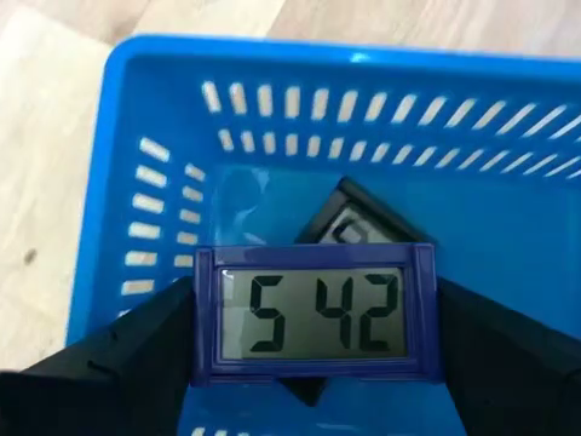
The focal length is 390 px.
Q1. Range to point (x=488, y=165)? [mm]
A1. 128

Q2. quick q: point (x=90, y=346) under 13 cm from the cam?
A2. yes

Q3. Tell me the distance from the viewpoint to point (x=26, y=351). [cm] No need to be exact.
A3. 13

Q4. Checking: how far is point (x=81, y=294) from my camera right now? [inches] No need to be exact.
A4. 3

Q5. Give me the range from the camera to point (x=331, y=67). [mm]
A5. 85

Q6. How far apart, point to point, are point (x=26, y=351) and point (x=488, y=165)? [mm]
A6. 168

